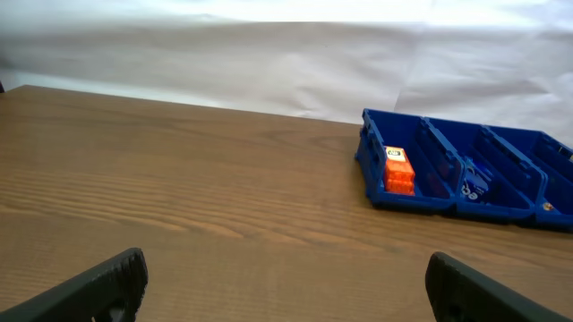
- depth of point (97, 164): 0.406 meters
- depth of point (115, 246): 0.293 meters
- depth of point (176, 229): 0.322 meters
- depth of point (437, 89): 0.576 meters
